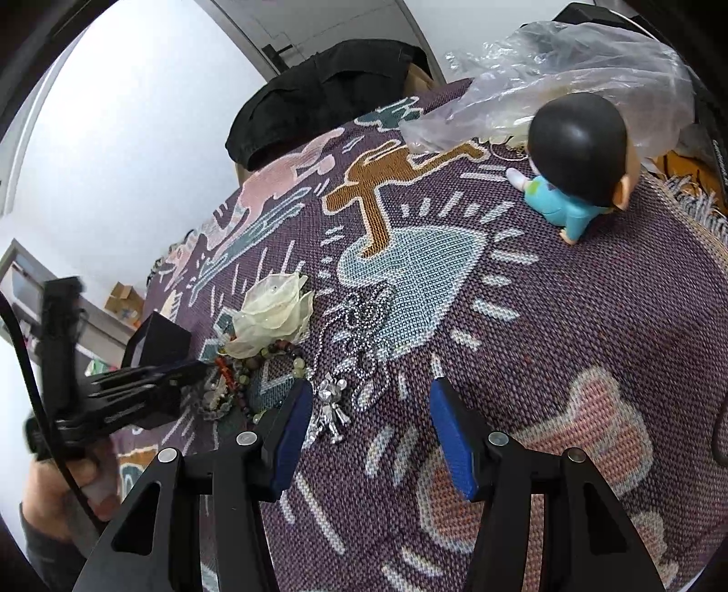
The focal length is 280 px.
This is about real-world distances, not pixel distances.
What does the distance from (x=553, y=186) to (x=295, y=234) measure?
0.25 metres

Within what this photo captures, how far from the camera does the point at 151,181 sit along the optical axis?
1.28 metres

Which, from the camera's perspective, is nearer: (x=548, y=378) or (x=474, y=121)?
(x=548, y=378)

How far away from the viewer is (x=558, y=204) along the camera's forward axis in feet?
0.42

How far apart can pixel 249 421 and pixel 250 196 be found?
0.38 metres

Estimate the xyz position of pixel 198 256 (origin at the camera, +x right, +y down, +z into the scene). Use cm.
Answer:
(-31.6, -10.6, 44.6)

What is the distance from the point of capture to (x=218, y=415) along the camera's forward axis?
0.21 m

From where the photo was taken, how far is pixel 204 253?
432mm

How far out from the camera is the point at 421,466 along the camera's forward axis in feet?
0.39

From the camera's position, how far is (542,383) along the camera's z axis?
111 millimetres

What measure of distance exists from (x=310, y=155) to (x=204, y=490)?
44.5cm

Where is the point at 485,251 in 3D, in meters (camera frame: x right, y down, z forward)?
(0.075, -0.040, 0.165)

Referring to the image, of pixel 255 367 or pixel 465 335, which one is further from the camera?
pixel 255 367

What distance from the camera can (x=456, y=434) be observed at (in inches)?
3.10

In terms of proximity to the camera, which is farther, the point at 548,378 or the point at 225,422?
the point at 225,422

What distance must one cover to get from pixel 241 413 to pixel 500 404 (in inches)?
7.16

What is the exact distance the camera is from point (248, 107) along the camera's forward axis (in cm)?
51.4
